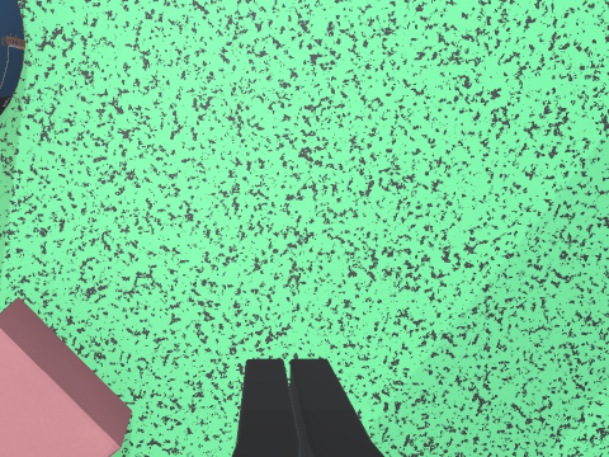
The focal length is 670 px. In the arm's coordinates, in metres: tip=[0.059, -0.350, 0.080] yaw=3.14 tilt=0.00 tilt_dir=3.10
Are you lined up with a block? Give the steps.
Block: at (22, 395)
Spot straight below the gripper: (261, 271)
Offset right in the picture ≈ -0.067 m
Offset up in the picture ≈ -0.028 m
Picture right, in the arm's axes = (cos(yaw), sin(yaw)) = (cos(3.14), sin(3.14)) = (-1.000, 0.002)
Picture up, in the arm's axes = (-sin(yaw), cos(yaw)) = (-0.002, -1.000)
Move = offset right * picture right + offset up * picture up = -0.067 * (-1.000, 0.002) + (-0.028) * (-0.002, -1.000) = (0.067, 0.028) m
Target = tip + move = (0.059, -0.350) + (0.067, 0.028) = (0.126, -0.322) m
Length of the move = sqrt(0.067^2 + 0.028^2) = 0.073 m
Lined up (within 0.02 m)? 0.073 >= 0.02, so no
